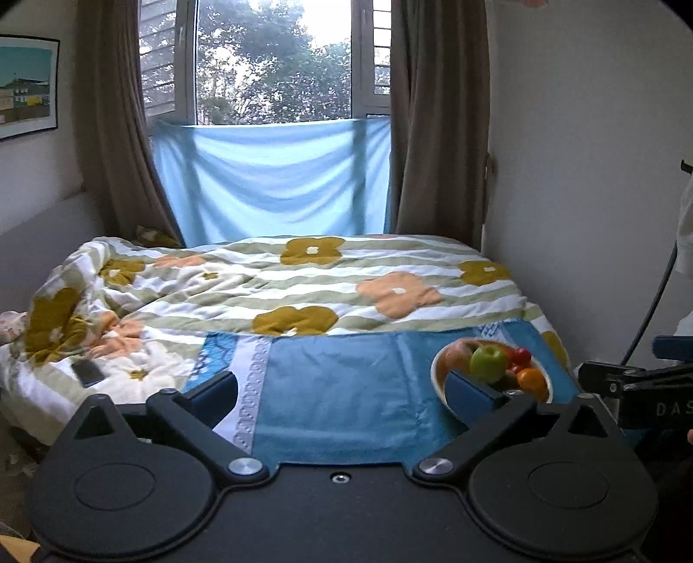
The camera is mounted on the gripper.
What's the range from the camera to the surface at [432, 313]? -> 1020 millimetres
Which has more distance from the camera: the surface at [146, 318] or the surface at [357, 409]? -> the surface at [146, 318]
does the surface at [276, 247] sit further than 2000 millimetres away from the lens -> no
